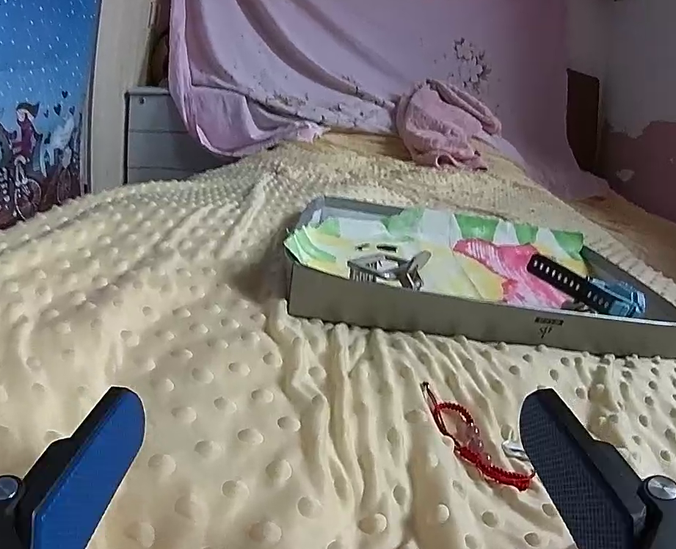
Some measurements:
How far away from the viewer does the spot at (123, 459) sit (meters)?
Roughly 0.094 m from the viewpoint.

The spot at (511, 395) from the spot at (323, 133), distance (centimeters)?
It's about 124.9 cm.

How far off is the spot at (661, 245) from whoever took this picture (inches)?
Depth: 37.9 in.

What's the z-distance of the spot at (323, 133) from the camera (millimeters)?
That's 1375 mm.

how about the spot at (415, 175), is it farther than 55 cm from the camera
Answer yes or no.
Yes

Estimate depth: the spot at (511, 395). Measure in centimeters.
24.5 cm, roughly.

